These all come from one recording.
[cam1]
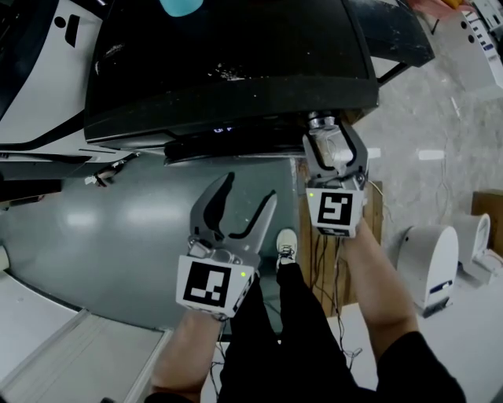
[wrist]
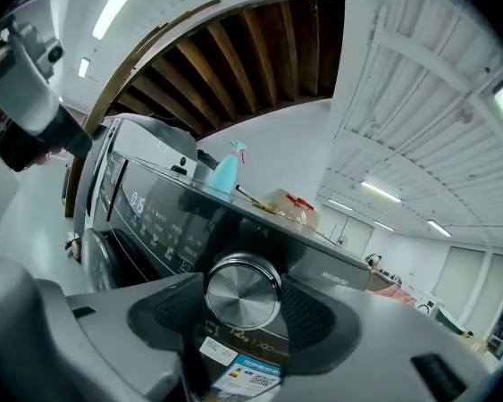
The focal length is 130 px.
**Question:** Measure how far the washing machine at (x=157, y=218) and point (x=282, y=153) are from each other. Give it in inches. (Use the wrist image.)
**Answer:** 69.3 in

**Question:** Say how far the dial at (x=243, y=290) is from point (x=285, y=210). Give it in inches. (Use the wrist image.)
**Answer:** 35.0 in

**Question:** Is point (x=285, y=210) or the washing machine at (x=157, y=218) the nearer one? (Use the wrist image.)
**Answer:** the washing machine at (x=157, y=218)

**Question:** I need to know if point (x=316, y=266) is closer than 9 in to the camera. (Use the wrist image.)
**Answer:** yes

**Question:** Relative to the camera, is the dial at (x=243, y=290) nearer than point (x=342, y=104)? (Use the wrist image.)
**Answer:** yes

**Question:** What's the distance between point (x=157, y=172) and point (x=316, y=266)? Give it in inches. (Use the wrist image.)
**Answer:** 7.0 in

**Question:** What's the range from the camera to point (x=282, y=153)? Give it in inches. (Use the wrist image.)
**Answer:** 66.1 in

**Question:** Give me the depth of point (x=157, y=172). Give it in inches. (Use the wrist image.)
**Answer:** 4.9 in

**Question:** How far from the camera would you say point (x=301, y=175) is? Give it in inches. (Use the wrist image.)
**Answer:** 65.4 in

